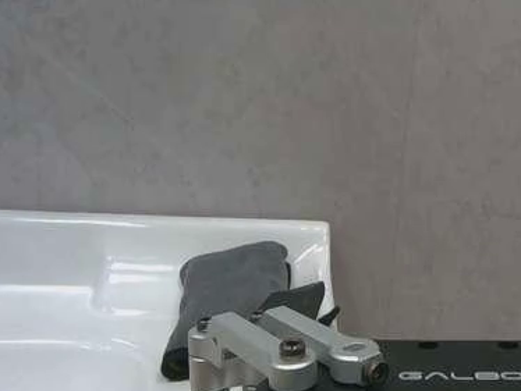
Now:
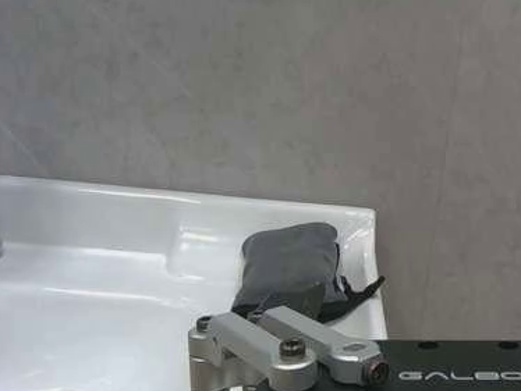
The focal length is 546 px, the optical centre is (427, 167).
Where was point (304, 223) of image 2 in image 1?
[250, 243]
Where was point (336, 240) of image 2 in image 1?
[286, 259]
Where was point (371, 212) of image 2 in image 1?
[325, 225]
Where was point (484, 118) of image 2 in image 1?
[444, 118]
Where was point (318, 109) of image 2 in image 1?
[260, 114]
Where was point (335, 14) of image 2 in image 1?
[273, 8]
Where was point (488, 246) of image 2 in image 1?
[454, 254]
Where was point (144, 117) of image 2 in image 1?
[57, 132]
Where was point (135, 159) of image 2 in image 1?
[50, 179]
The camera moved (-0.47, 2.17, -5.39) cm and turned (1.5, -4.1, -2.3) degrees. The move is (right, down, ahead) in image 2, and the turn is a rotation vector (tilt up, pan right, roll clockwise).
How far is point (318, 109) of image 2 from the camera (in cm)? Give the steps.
Match in image 1: (260, 114)
Lens distortion: small
With the camera's turn undone = (260, 114) rotated by (-1.5, 4.1, 2.3) degrees = (304, 124)
Parallax in y = 124 - 109 = 15 px
Pixels from centre = 124 - 167 = -43 px
Depth = (focal length · move down - pixels from centre · move ahead) / parallax = (546 · 2.17 - (-43) · (-5.39)) / 15 = (1184.82 - 231.77) / 15 = 953.05 / 15 = 63.5 cm
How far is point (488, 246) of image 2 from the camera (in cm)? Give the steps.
Match in image 1: (454, 254)
Lens distortion: small
With the camera's turn undone = (454, 254) rotated by (-1.5, 4.1, 2.3) degrees = (490, 271)
Parallax in y = 271 - 246 = 25 px
Pixels from centre = 271 - 167 = 104 px
Depth = (focal length · move down - pixels from centre · move ahead) / parallax = (546 · 2.17 - 104 · (-5.39)) / 25 = (1184.82 - (-560.56)) / 25 = 1745.38 / 25 = 69.8 cm
